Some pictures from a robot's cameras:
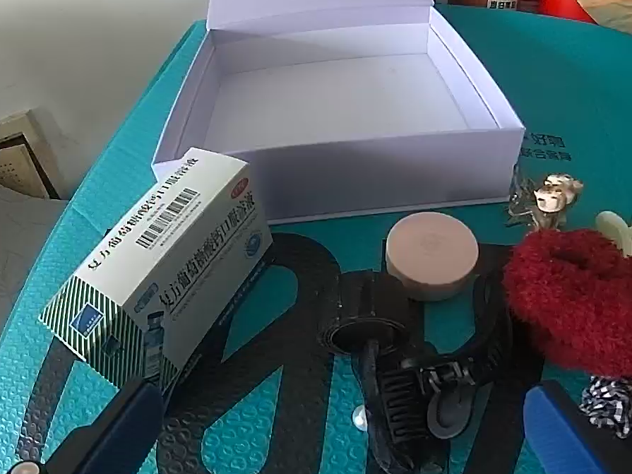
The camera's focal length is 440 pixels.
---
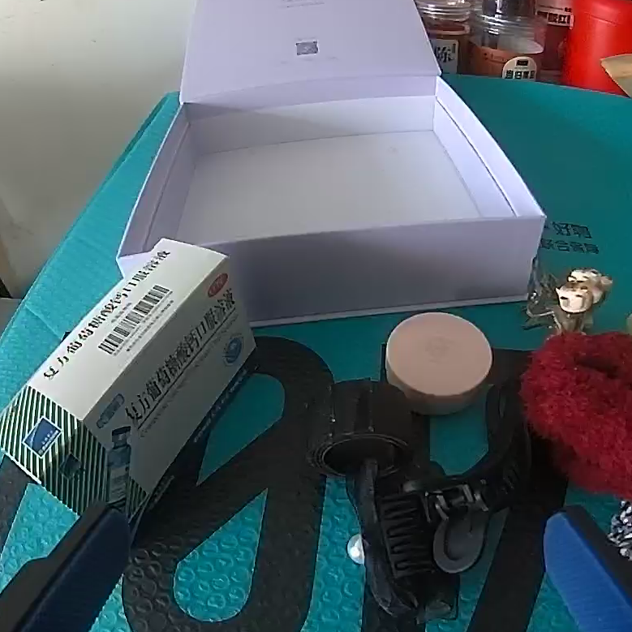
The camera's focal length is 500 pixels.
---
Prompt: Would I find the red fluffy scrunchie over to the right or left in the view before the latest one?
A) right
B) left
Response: A)

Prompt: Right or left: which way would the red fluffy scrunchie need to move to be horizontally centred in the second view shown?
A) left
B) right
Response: A)

